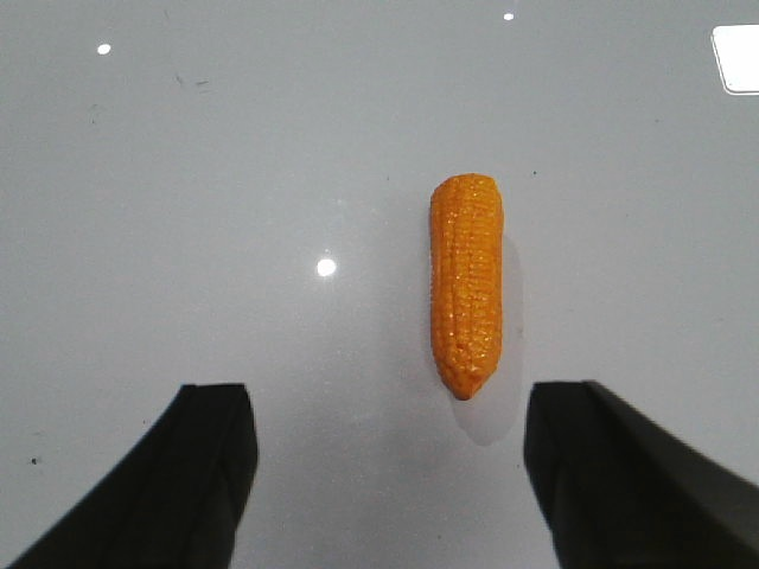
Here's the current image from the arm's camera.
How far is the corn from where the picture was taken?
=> 33.2 centimeters
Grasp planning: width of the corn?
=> 3.7 centimeters
